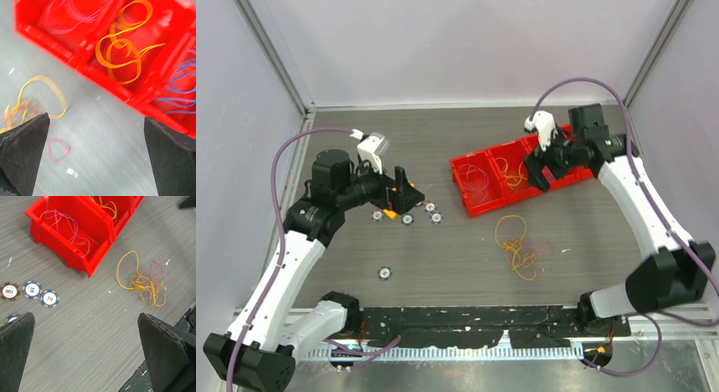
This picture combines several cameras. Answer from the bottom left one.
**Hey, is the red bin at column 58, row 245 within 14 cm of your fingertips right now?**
No.

